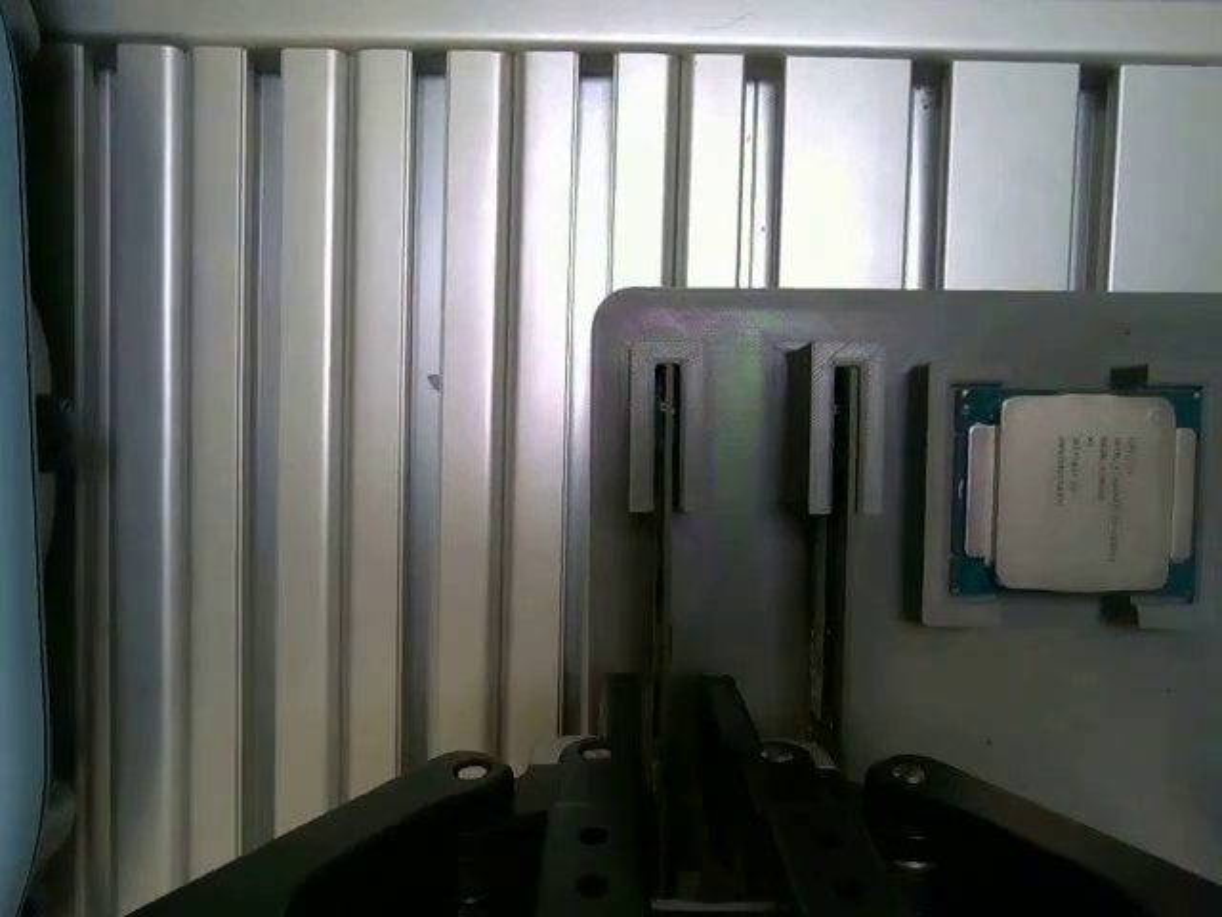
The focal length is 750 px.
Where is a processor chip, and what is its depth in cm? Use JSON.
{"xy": [1083, 459], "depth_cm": 15.9}
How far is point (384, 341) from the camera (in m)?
0.184
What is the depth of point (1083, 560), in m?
0.160
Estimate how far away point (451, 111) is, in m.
0.181
